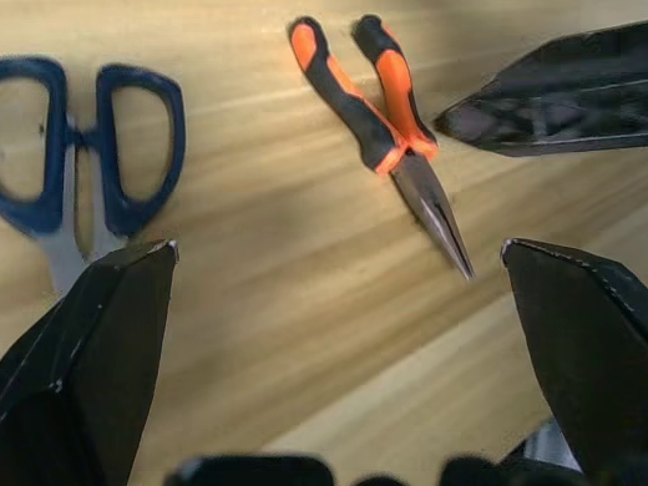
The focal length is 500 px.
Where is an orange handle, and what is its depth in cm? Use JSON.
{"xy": [374, 40], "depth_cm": 26.5}
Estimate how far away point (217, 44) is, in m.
0.238
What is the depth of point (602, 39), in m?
0.181
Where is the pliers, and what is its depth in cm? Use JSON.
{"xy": [396, 146], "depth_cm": 23.4}
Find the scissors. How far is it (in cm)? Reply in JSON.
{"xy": [45, 218], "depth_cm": 16.9}
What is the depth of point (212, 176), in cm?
20.7
